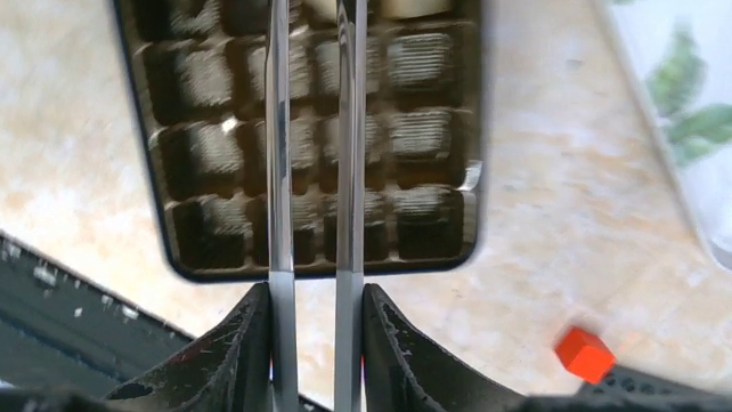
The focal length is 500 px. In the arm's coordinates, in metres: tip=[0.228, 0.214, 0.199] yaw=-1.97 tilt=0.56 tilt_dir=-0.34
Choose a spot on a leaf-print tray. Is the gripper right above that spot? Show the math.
Leaf-print tray: at (707, 5)
Going straight down, the gripper lands at: (332, 183)
Gap right in the image ≈ 0.209 m
Gap up in the image ≈ 0.100 m
Image right, in the arm's axes = (cos(yaw), sin(yaw)) = (cos(-1.97), sin(-1.97)) = (-0.389, -0.921)
Image up, in the arm's axes = (-sin(yaw), cos(yaw)) = (0.921, -0.389)
Move = gap right × image right + gap up × image up = 0.209 × (-0.389, -0.921) + 0.100 × (0.921, -0.389) = (0.011, -0.231) m
Target = tip + move = (0.228, 0.214) + (0.011, -0.231) = (0.239, -0.017) m
Length of the move = √(0.011² + (-0.231)²) = 0.231 m
Lined up (within 0.02 m)? 0.231 ≥ 0.02, so no
